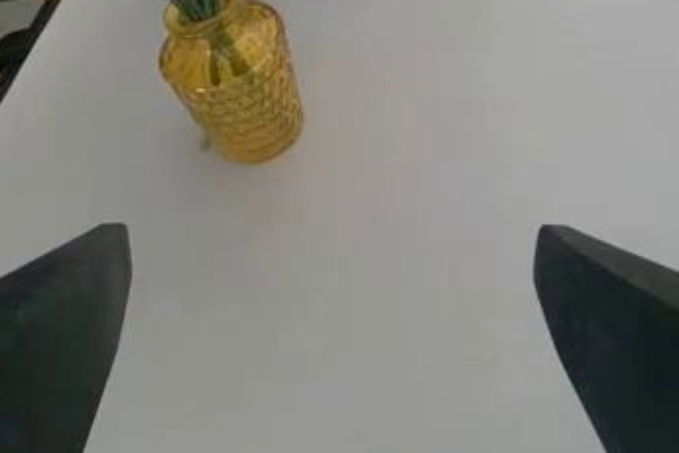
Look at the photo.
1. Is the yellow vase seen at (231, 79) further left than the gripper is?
Yes.
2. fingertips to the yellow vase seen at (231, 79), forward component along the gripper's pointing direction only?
23.1 cm more.
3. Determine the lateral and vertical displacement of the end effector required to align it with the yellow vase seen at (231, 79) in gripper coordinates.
Shift 3.6 cm to the left and 3.2 cm down.
